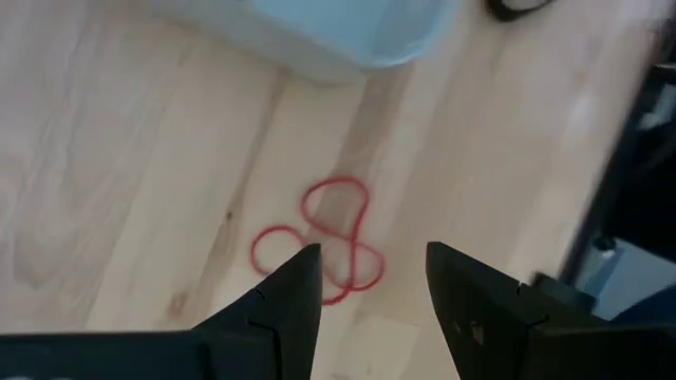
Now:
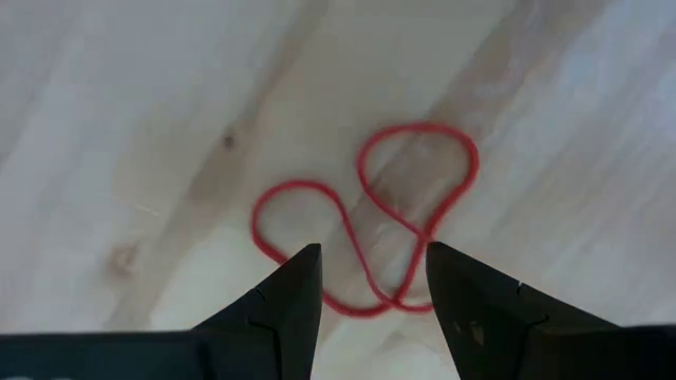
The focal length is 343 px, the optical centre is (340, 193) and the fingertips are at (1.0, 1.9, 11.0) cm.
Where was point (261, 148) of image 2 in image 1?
[247, 214]
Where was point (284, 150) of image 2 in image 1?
[260, 212]
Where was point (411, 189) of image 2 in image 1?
[337, 216]
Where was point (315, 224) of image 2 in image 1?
[287, 251]
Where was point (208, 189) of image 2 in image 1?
[222, 246]
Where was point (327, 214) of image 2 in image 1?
[293, 243]
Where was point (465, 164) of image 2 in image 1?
[362, 194]
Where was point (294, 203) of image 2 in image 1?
[272, 241]
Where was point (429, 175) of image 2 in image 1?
[344, 206]
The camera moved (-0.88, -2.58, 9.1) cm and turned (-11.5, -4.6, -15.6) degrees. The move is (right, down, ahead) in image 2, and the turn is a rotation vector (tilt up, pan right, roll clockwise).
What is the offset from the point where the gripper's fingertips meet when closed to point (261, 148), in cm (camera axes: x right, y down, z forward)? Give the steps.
Same point in image 1: (247, 214)
Lens distortion: small
Without the rotation = (247, 214) rotated by (11.5, 4.6, 15.6) degrees = (282, 124)
Parallax in y = 124 - 148 = -24 px
Pixels from centre = 124 - 193 = -69 px
Depth = (focal length * move down - pixels from centre * move ahead) / parallax = (343 * (-2.58) - (-69) * 9.1) / (-24) = (-884.94 - (-627.9)) / (-24) = -257.04 / (-24) = 10.7 cm
Right of the camera = (x - centre x) * depth / focal length = (261 - 340) * 10.7 / 343 = -2.5 cm
Down from the camera = (y - centre y) * depth / focal length = (148 - 193) * 10.7 / 343 = -1.4 cm
Offset = (right, down, depth) - fingertips = (-2.5, -1.4, 10.7) - (1.0, 1.9, 11.0) = (-3.5, -3.3, -0.3) cm
Would closing now pinch that exact spot? no
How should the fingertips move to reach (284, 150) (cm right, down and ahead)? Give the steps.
Same point in image 1: (260, 212)
Lens distortion: small
Without the rotation = (260, 212) rotated by (11.5, 4.6, 15.6) degrees = (295, 125)
Parallax in y = 125 - 150 = -25 px
Pixels from centre = 125 - 193 = -68 px
Depth = (focal length * move down - pixels from centre * move ahead) / parallax = (343 * (-2.58) - (-68) * 9.1) / (-25) = (-884.94 - (-618.8)) / (-25) = -266.14 / (-25) = 10.6 cm
Right of the camera = (x - centre x) * depth / focal length = (284 - 340) * 10.6 / 343 = -1.7 cm
Down from the camera = (y - centre y) * depth / focal length = (150 - 193) * 10.6 / 343 = -1.3 cm
Offset = (right, down, depth) - fingertips = (-1.7, -1.3, 10.6) - (1.0, 1.9, 11.0) = (-2.7, -3.2, -0.4) cm
Would closing now pinch that exact spot? no
